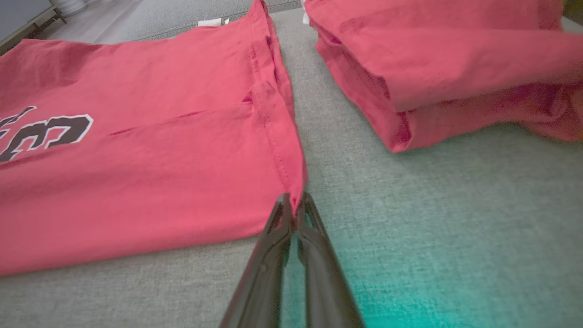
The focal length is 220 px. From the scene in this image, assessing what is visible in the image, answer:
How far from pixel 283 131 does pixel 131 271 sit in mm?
96

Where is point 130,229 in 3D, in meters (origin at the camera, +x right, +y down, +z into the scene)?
(-0.076, 0.022, 0.104)

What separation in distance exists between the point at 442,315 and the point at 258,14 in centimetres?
26.0

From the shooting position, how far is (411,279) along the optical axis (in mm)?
83

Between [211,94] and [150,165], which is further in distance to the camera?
[211,94]

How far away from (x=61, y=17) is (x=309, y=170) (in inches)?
133.05

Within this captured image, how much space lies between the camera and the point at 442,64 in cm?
8.2

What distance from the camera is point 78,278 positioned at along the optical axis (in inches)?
3.88

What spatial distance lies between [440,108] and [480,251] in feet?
0.195

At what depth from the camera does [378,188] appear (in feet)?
0.338

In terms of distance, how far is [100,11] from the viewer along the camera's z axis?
79.62 inches

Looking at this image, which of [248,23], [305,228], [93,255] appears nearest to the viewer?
[305,228]

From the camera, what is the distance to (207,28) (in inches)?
8.96

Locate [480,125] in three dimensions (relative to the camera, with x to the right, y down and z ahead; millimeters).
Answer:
(87, -26, 101)

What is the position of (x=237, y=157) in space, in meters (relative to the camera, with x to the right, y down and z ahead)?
(-0.028, -0.013, 0.118)

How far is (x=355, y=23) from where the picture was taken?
117 mm

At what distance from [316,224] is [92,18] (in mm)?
2999

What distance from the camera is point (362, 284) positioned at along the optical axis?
0.084m

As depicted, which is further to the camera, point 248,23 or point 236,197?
point 248,23

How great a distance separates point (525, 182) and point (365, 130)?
0.247 ft

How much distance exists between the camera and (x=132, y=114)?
0.155 m

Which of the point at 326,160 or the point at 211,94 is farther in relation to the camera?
the point at 211,94

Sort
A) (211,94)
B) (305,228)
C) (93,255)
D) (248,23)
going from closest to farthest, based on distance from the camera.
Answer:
(305,228), (93,255), (211,94), (248,23)
